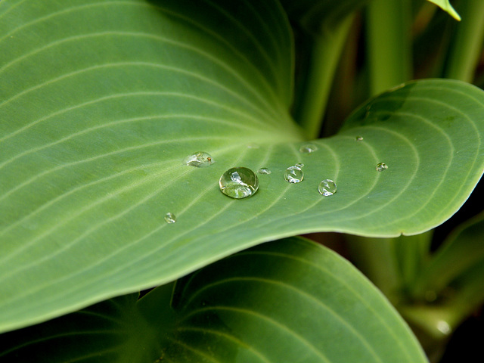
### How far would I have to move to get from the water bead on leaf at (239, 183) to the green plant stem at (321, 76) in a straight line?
8.4 cm

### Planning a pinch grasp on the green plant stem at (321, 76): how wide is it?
0.7 cm

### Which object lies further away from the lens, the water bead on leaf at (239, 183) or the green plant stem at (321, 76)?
the green plant stem

